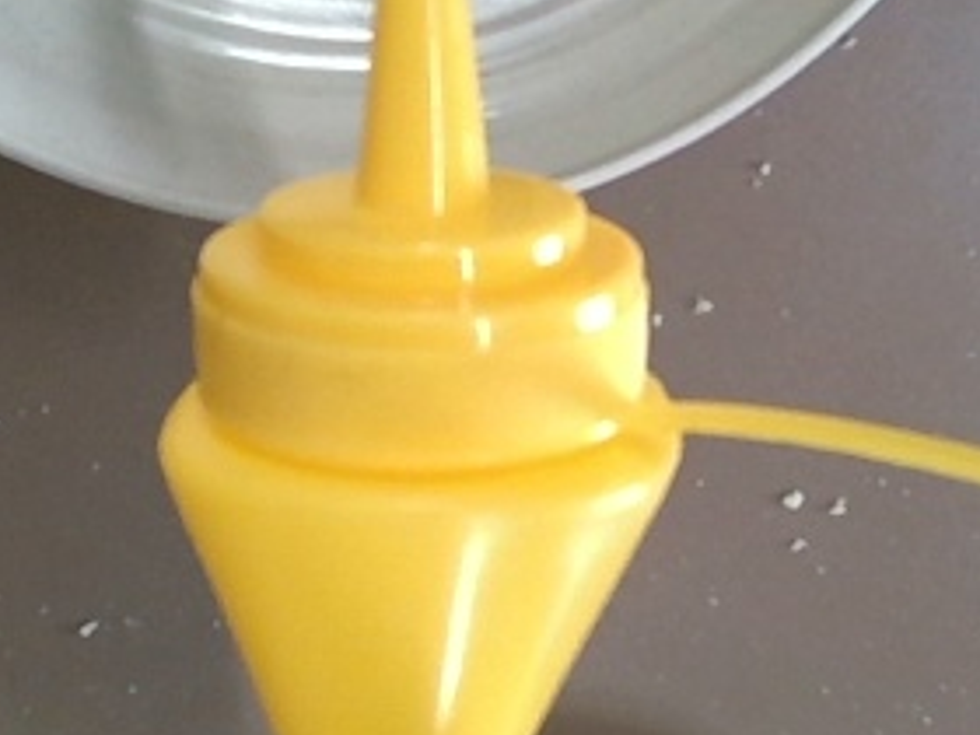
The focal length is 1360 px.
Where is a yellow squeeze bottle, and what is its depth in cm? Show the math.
Position in the image: (421, 449)
Edge pixels: (175, 409), (616, 580)
Size in the image = √((616 − 175)² + (580 − 409)²) = 473 px
Actual size ≈ 3.9 cm
Depth = focal length × actual size ÷ size in the image = 1360 × 3.9 ÷ 473 = 11.2 cm
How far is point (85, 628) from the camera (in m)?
0.257
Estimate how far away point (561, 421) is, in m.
0.109
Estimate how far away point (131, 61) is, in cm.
19.4
